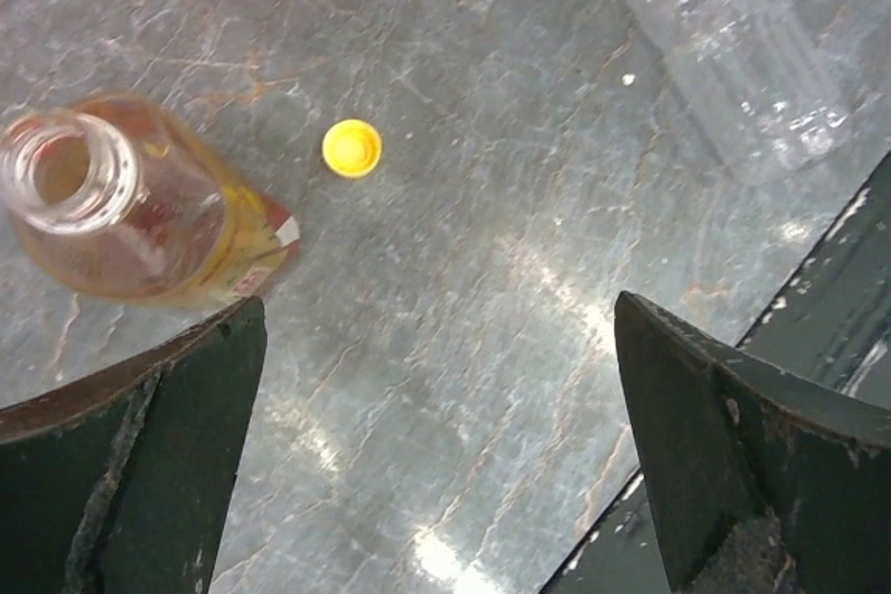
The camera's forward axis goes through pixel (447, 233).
What would the camera-frame (x right, y down, z forward) coordinates of the bottle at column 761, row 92 be, in centimeters, if you shifted the origin to the gripper's fingertips?
=> 16.3, -9.2, 16.2
